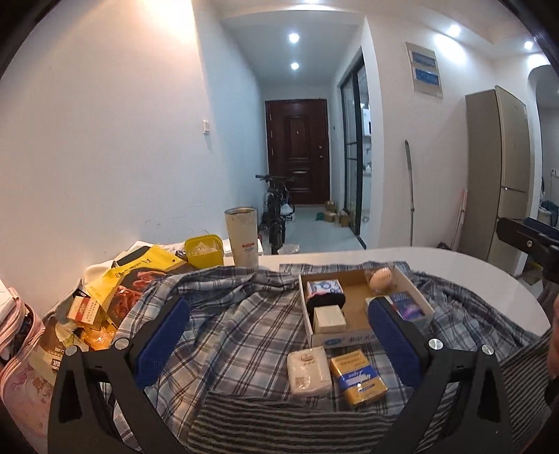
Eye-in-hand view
Out of the cardboard tray at (344, 341) and the gold pack at (358, 374), which one is the farther away?
=> The cardboard tray.
Work out which of the spot at (187, 342) and the blue pack at (407, 307) is closer to the camera.
=> The spot at (187, 342).
If I drew a straight line from the cardboard tray at (344, 341) to the gold pack at (358, 374), how long would it be? Roughly is fine. Spell it out.
=> Seven centimetres.
which one closer to camera, the white packet at (309, 370) or the spot at (289, 62)?
=> The white packet at (309, 370).
how far behind the plaid shirt at (224, 314), depth-wise, is the spot at (253, 233)? Roughly is fine. Spell it out.
=> Fourteen centimetres.
